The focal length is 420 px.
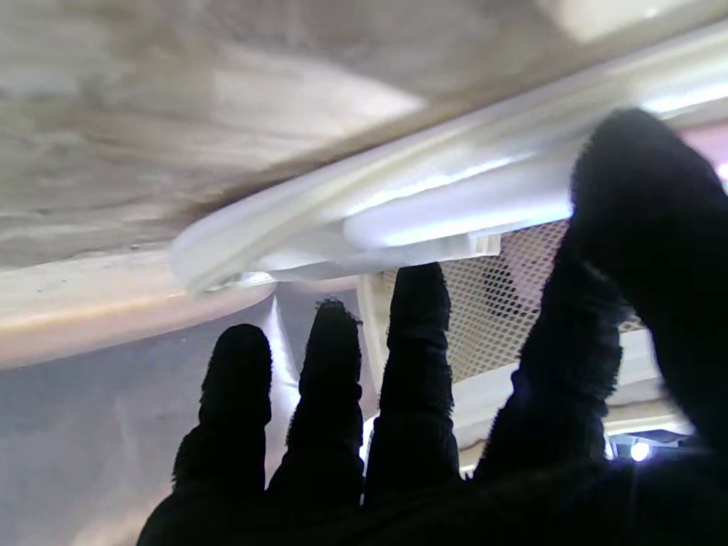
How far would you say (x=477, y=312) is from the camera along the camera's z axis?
20.6cm

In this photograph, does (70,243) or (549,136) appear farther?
(70,243)

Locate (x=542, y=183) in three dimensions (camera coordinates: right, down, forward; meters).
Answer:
(0.032, -0.016, 0.072)

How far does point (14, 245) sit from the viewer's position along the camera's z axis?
0.360ft

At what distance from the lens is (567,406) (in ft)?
0.28

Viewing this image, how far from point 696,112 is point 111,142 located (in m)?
0.09

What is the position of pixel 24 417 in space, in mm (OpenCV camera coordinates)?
(-265, 113, 329)

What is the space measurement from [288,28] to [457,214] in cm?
4.6

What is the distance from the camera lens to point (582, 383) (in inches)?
3.33

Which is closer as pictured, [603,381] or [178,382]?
[603,381]

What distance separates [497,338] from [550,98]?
0.15 meters

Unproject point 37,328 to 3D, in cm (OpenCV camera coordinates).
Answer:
(-26.9, 4.6, 34.8)

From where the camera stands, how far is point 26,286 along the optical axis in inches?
7.19

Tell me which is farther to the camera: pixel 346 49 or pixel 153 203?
pixel 153 203

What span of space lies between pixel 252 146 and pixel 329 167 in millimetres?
15

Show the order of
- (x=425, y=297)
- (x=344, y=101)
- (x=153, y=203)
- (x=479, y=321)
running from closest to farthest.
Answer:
1. (x=344, y=101)
2. (x=153, y=203)
3. (x=425, y=297)
4. (x=479, y=321)

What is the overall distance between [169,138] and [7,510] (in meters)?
0.39

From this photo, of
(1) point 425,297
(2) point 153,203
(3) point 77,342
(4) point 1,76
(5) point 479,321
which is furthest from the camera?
(3) point 77,342

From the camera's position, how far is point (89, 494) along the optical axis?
34.2 cm

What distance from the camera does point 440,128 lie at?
0.231 ft

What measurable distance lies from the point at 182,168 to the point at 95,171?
1.4 centimetres

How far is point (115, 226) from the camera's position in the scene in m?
0.11

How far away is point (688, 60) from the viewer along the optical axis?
55 mm
